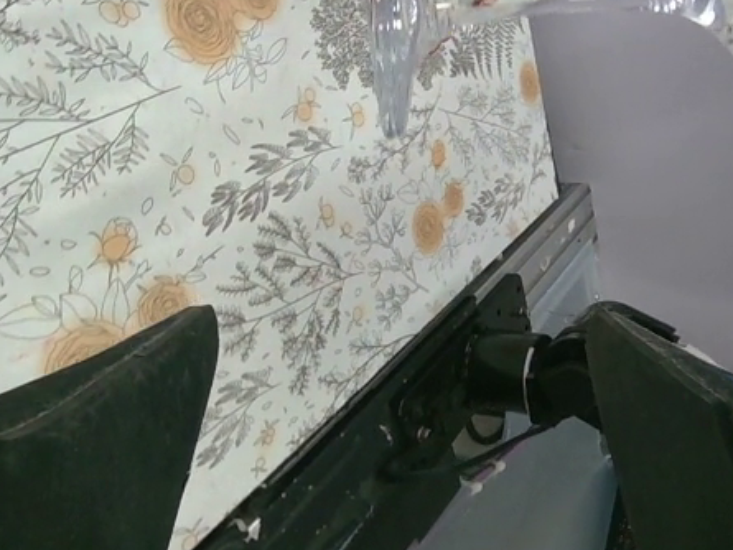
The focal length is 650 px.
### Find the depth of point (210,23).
31.7 centimetres.

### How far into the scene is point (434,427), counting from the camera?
47.4 centimetres.

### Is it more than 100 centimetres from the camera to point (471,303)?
No.

